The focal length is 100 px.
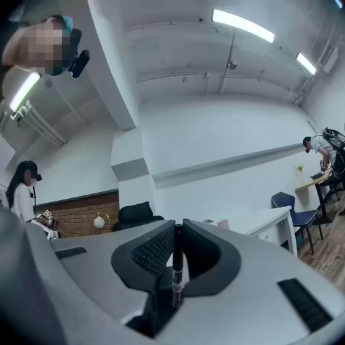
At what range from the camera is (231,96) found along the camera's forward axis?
1.895 meters

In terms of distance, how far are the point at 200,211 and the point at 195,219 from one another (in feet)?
0.373

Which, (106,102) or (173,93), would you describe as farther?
(173,93)

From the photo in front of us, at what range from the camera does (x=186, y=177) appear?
1365mm

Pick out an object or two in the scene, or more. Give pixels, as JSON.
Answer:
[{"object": "marker", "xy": [176, 266]}]

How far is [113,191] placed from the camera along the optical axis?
1.290 meters

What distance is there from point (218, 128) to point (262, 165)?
3.189ft

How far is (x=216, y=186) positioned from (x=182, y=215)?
58.0 cm

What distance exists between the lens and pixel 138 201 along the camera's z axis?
109.5 centimetres

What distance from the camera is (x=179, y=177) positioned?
54.07 inches

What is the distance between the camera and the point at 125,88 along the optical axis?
40.90 inches

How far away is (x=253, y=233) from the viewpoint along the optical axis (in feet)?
1.710

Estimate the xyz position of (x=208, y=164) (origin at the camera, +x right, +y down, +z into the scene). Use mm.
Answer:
(485, -105, 1315)

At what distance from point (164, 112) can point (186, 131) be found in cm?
65.8

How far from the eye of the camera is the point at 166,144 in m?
1.404

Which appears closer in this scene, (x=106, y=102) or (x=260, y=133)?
(x=106, y=102)

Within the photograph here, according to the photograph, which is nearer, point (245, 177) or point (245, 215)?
point (245, 215)

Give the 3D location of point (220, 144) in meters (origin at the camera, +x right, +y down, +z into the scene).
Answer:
(0.686, -0.402, 1.330)
